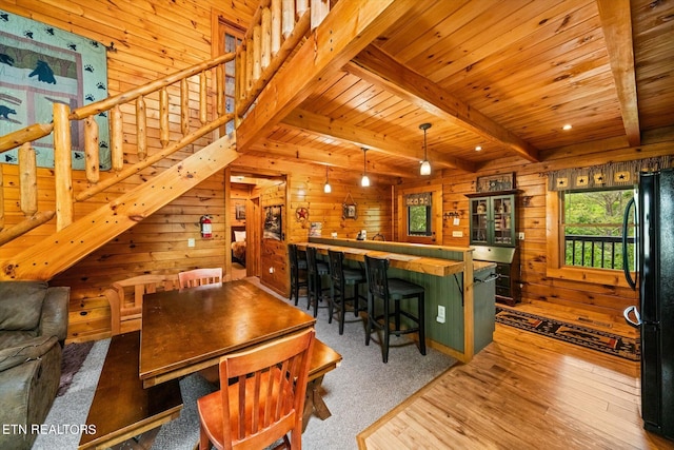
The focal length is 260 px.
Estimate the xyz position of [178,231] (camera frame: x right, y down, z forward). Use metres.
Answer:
(-2.21, 0.09, 3.62)

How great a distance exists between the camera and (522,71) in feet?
6.86

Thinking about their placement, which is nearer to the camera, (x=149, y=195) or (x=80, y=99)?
(x=149, y=195)

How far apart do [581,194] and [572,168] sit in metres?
0.53

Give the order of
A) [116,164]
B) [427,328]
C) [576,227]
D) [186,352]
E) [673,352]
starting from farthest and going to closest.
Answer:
1. [576,227]
2. [427,328]
3. [116,164]
4. [673,352]
5. [186,352]

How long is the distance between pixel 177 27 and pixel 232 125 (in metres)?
1.37

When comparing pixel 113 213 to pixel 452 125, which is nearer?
pixel 113 213

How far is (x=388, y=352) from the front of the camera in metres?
2.61

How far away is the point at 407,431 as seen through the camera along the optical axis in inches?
69.3

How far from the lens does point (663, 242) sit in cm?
175

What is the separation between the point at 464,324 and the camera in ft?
8.59

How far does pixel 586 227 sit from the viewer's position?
4.09 meters

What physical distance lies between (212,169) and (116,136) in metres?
0.81

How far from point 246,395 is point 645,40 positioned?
3337 millimetres

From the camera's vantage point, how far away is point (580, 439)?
1680 mm

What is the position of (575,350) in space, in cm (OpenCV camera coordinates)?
(259, 136, 281)

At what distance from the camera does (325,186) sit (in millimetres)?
4902

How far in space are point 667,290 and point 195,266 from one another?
4.71m

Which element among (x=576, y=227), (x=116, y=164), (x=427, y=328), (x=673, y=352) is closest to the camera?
(x=673, y=352)

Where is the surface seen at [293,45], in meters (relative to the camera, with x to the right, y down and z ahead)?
(-0.30, -1.25, 1.80)

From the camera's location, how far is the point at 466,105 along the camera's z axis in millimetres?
2643

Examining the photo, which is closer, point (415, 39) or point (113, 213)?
point (415, 39)

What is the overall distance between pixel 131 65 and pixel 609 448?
18.9ft
